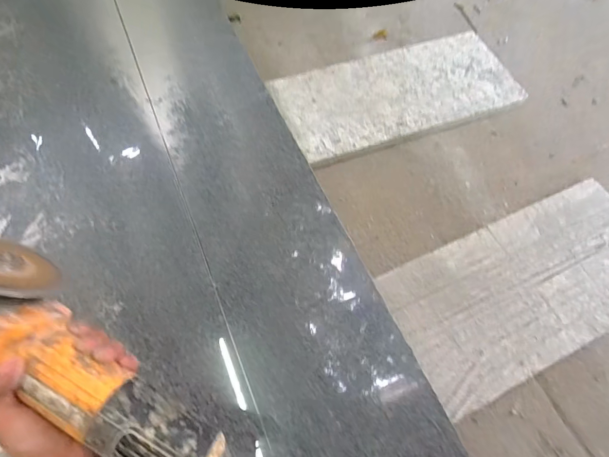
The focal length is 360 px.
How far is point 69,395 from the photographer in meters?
0.271

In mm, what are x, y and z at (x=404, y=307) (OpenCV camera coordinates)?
(162, 128, 580)

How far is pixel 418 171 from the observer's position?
74.8cm

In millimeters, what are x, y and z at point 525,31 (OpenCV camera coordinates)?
(590, -528, 964)

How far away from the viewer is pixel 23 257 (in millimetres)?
320

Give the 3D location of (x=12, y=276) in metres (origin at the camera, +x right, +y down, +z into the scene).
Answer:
(-0.248, 0.041, 0.306)

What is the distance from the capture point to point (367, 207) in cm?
70.0

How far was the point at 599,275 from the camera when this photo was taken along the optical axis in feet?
2.023

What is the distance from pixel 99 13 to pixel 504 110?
3.184 feet

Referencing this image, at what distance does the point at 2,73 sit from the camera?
782 mm

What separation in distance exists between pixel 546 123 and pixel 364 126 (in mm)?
417

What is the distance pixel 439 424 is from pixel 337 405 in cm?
13.9

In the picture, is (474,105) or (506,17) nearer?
(474,105)

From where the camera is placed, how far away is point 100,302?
55.3cm

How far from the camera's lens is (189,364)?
51.6 cm

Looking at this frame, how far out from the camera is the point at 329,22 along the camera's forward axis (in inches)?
38.53

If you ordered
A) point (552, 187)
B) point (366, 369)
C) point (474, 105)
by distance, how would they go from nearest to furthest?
point (366, 369) → point (552, 187) → point (474, 105)

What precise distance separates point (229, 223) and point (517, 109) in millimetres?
688

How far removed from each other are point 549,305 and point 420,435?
1.013 ft

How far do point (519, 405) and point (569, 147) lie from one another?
557mm

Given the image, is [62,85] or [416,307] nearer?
[416,307]

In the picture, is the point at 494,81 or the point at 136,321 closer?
the point at 136,321

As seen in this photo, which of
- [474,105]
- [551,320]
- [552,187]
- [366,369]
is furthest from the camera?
[474,105]
